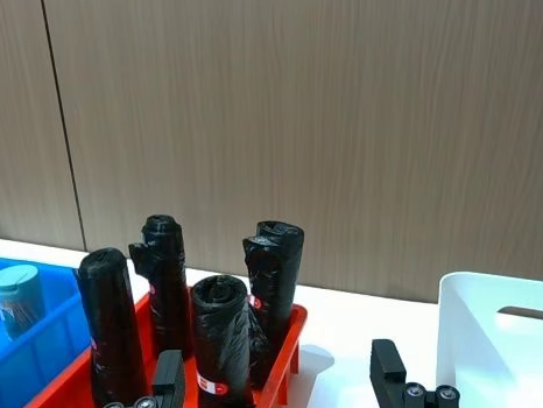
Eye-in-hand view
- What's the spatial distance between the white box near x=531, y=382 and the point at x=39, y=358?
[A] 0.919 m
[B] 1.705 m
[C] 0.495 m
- [C]
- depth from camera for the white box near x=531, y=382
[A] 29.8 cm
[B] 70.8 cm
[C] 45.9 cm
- [C]
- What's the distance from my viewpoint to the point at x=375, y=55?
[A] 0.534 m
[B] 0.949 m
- [A]
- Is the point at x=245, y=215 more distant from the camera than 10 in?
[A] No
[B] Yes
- [B]
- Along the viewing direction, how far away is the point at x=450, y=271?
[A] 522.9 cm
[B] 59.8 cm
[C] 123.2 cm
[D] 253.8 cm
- [B]
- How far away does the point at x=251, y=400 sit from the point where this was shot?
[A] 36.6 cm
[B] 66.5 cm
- [A]
